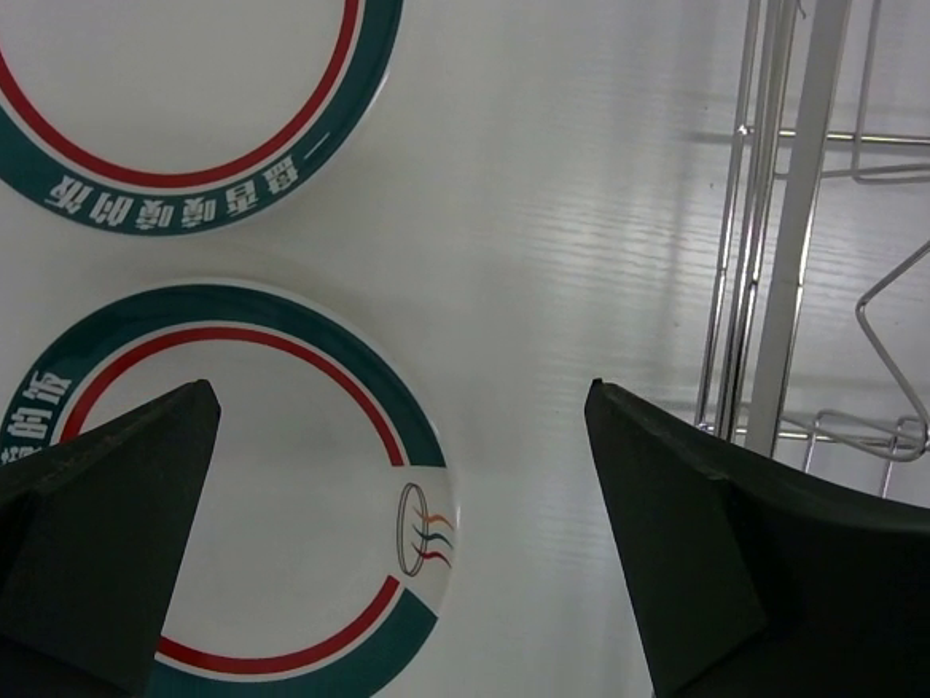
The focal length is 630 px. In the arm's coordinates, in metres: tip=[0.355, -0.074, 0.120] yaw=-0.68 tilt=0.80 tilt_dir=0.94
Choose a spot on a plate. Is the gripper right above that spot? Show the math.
Plate: at (316, 571)
Where the gripper would land: (424, 340)
Offset right in the picture ≈ -0.049 m
Offset up in the picture ≈ -0.103 m
Picture right, in the arm's axes = (cos(yaw), sin(yaw)) = (cos(-0.68), sin(-0.68)) = (0.778, -0.629)
Picture up, in the arm's axes = (-sin(yaw), cos(yaw)) = (0.629, 0.778)
Move = offset right * picture right + offset up * picture up = -0.049 * (0.778, -0.629) + (-0.103) * (0.629, 0.778) = (-0.103, -0.049) m
New position = tip + move = (0.355, -0.074) + (-0.103, -0.049) = (0.252, -0.123) m
Distance to move = sqrt((-0.103)^2 + (-0.049)^2) = 0.114 m
Lined up (within 0.02 m)? 0.114 >= 0.02, so no
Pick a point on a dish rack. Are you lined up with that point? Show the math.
Dish rack: at (895, 442)
Where the gripper would land: (424, 340)
Offset right in the picture ≈ 0.192 m
Offset up in the picture ≈ -0.043 m
Picture right, in the arm's axes = (cos(yaw), sin(yaw)) = (cos(-0.68), sin(-0.68)) = (0.778, -0.629)
Picture up, in the arm's axes = (-sin(yaw), cos(yaw)) = (0.629, 0.778)
Move = offset right * picture right + offset up * picture up = 0.192 * (0.778, -0.629) + (-0.043) * (0.629, 0.778) = (0.122, -0.154) m
New position = tip + move = (0.355, -0.074) + (0.122, -0.154) = (0.477, -0.228) m
Distance to move = sqrt(0.122^2 + (-0.154)^2) = 0.196 m
Lined up (within 0.02 m)? 0.196 >= 0.02, so no
